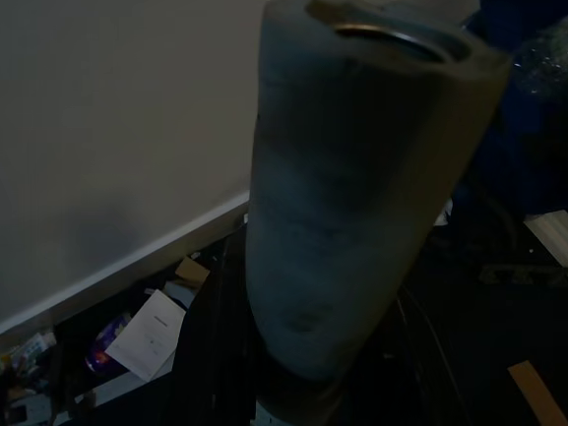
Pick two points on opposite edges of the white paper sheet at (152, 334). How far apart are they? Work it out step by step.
True size: about 11.7 cm
Endpoints: (126, 367), (177, 305)
Apparent size = sqrt((177 - 126)^2 + (367 - 305)^2) = 80 px
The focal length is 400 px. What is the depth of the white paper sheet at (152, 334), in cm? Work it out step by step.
Distance from the camera = focal length * true size / apparent size = 400 * 11.7 / 80 = 58.5 cm
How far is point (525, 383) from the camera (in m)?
0.531
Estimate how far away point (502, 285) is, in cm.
58.2
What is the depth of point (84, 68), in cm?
34.8
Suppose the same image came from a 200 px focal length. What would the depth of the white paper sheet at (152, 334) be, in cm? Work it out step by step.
Distance from the camera = focal length * true size / apparent size = 200 * 11.7 / 80 = 29.2 cm
